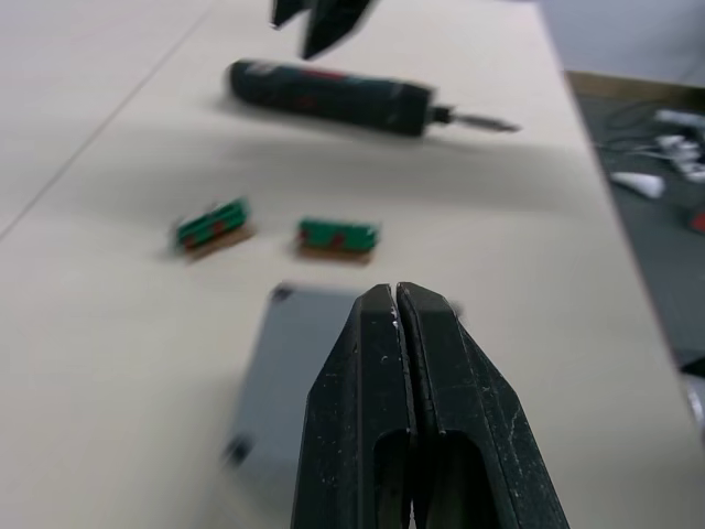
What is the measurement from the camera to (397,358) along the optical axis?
6.6 cm

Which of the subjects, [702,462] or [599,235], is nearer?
[702,462]

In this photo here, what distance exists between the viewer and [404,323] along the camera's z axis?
78mm

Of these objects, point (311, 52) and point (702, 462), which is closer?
point (702, 462)

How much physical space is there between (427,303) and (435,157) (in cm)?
27.8

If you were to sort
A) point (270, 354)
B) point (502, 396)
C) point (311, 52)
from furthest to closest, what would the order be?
point (311, 52) → point (270, 354) → point (502, 396)

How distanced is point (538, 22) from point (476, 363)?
60.6 centimetres

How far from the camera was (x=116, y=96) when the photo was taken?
0.377m

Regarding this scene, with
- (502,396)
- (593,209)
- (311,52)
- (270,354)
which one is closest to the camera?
(502,396)

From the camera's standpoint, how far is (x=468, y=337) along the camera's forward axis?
0.235ft

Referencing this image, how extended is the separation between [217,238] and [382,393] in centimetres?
23.1

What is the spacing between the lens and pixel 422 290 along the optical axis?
84 millimetres

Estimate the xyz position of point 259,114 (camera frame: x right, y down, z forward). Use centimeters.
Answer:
(-7.8, -12.6, 36.5)

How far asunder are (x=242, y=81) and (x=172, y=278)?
0.184 meters

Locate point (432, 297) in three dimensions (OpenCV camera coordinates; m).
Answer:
(0.015, 0.006, 0.081)

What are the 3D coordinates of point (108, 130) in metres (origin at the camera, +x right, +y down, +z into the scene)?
(-0.195, -0.106, 0.344)

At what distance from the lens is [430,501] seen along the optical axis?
6.3cm

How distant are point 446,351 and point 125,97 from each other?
408mm

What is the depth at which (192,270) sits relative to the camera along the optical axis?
25.4 centimetres

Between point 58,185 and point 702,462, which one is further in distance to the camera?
point 58,185

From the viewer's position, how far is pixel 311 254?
26.6 cm

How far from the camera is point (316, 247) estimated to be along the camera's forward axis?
0.268 m

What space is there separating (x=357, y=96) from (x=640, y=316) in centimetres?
24.3
